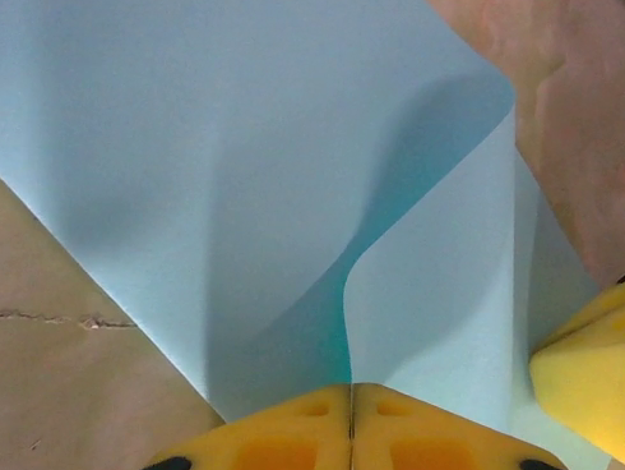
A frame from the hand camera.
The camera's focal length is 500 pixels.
please estimate depth for the spot at pixel (339,263)
0.104m.
Can you tell how far the spot at pixel (501,374) is from the camera?
0.116m.
How far into the scene is the spot at pixel (7,208), counting from the camera?
0.078m.
What's the depth of the spot at pixel (213,90) in this frame?
0.094m.
Depth to the spot at pixel (538,437), please.
0.127m.
Tell me if the spot at pixel (294,423) is beyond 0.03m from the camera. True or false?
True.
